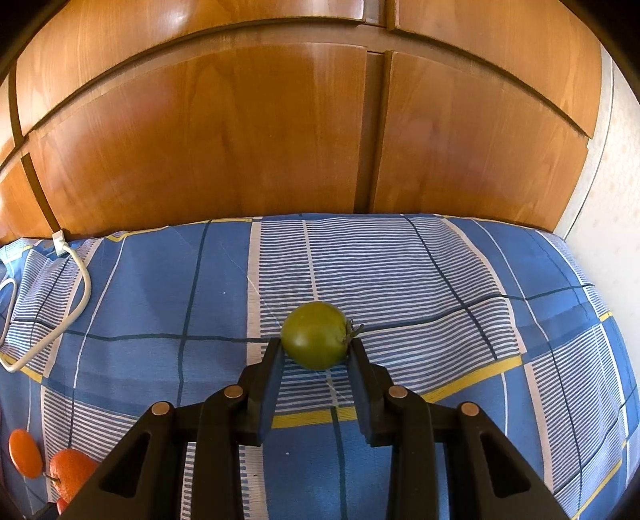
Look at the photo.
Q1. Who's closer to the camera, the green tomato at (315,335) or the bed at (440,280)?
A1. The green tomato.

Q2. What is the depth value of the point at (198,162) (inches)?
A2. 7.0 in.

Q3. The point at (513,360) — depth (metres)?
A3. 0.106 m.

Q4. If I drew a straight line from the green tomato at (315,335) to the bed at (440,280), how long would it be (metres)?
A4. 0.104 m.

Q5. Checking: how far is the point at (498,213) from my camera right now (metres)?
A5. 0.245 m.

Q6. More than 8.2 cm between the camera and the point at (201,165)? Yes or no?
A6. Yes.

